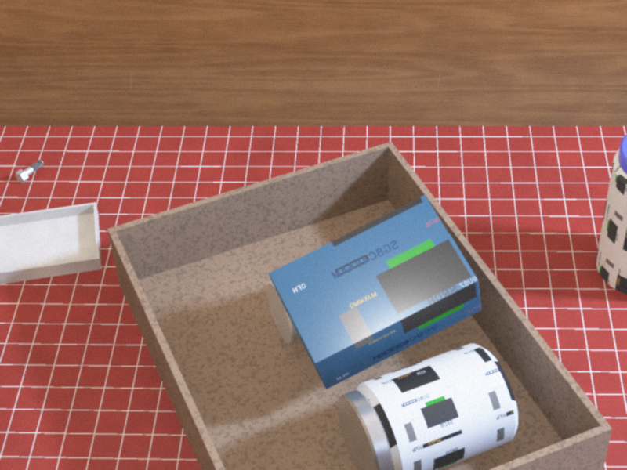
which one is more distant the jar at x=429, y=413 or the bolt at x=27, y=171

Comparing the jar at x=429, y=413 with the bolt at x=27, y=171, the object at greater depth is the bolt.

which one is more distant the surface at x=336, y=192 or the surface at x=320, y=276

Comparing the surface at x=336, y=192 with the surface at x=320, y=276, the object at greater depth is the surface at x=336, y=192.

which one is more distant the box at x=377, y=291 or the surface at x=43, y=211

Comparing the box at x=377, y=291 with the surface at x=43, y=211, the object at greater depth is the surface at x=43, y=211.

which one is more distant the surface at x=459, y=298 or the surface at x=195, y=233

Comparing the surface at x=459, y=298 with the surface at x=195, y=233, the object at greater depth is the surface at x=195, y=233.

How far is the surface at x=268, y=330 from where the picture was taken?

The scene depth at the surface at x=268, y=330 is 114.5 cm.

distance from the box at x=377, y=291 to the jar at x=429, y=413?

Taking depth into account, the box at x=377, y=291 and the jar at x=429, y=413 are 11.3 cm apart.

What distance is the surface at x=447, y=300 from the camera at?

Relative to the camera, the surface at x=447, y=300 sits at a depth of 100.3 cm.

